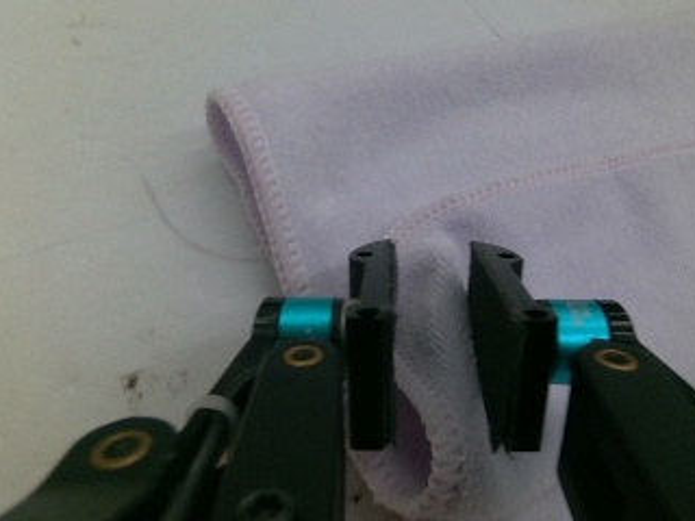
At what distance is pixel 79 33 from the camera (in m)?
0.153

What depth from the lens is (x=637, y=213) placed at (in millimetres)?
148

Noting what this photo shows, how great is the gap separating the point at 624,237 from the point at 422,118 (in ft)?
0.239

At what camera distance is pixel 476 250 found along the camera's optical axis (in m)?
0.096

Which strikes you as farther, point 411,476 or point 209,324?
point 209,324

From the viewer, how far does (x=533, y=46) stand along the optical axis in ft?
0.567

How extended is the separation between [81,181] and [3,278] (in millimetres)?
30

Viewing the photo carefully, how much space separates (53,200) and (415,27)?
0.140m

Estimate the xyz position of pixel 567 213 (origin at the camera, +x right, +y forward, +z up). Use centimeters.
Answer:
(6.7, 13.9, 1.4)

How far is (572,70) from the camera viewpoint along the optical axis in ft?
0.571

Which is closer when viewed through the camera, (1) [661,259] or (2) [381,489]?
(2) [381,489]

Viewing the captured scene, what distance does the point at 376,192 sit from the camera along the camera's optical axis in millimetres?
122

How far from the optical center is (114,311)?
11.0cm

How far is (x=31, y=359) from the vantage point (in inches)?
4.04

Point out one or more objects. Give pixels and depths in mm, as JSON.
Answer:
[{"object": "stitched hem", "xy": [426, 359], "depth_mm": 88}]

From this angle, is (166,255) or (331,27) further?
(331,27)

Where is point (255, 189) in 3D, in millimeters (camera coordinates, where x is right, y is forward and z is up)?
(-20, 105, 15)

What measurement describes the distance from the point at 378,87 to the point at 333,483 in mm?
117
